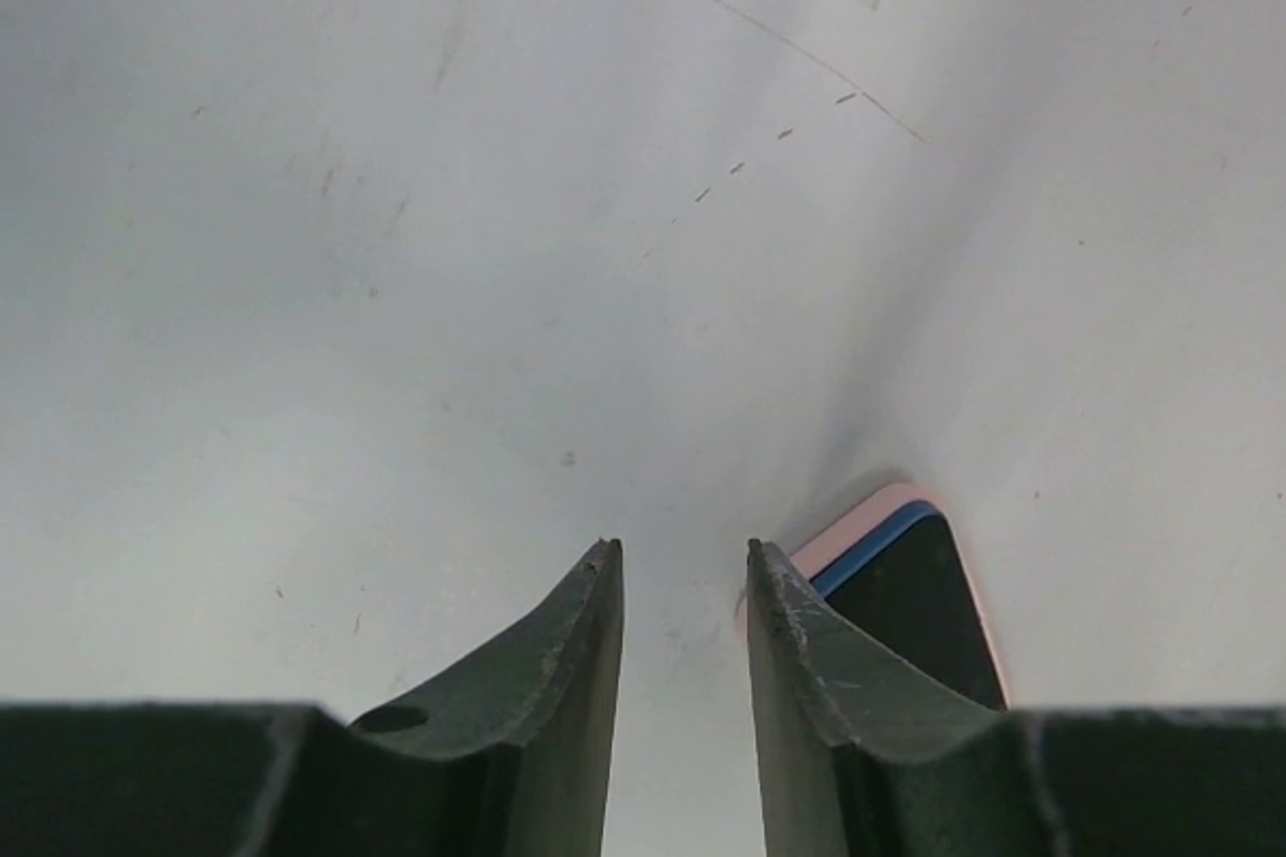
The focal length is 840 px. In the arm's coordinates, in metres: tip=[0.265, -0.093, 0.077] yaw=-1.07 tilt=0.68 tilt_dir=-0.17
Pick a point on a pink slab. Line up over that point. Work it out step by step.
Pink slab: at (924, 593)
Where the gripper would land: (559, 443)
Gap right in the image ≈ 0.111 m
Gap up in the image ≈ -0.065 m
Image right, in the arm's axes = (cos(yaw), sin(yaw)) = (cos(-1.07), sin(-1.07)) = (0.480, -0.877)
Image up, in the arm's axes = (-sin(yaw), cos(yaw)) = (0.877, 0.480)
Move = gap right · image right + gap up · image up = 0.111 · (0.480, -0.877) + (-0.065) · (0.877, 0.480) = (-0.004, -0.129) m
New position = tip + move = (0.265, -0.093) + (-0.004, -0.129) = (0.261, -0.222) m
Length of the move = √((-0.004)² + (-0.129)²) = 0.129 m
Lined up before moving (within 0.02 m)? 0.129 ≥ 0.02, so no
